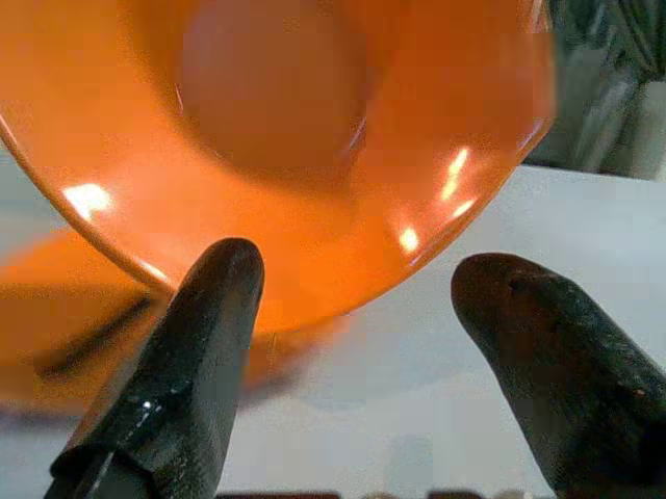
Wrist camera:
Q1. Report the depth value at the bowl @ (313, 136).
A1. 192 millimetres

Q2. Does the camera see pixel (204, 271) at a greater distance than pixel (399, 436)?
A2. nope

Q3. Tell me the distance between pixel (610, 342) and the bowl @ (313, 136).
A3. 153 millimetres

Q4. Pixel (517, 20) — depth?
A4. 169 millimetres

Q5. does pixel (334, 341) sit further than 430 millimetres away from the lens
A5. nope

Q6. What depth would a depth sensor at the camera report for pixel (505, 177)?
A6. 177 millimetres

Q7. What is the depth value of pixel (610, 342)?
A7. 63 millimetres

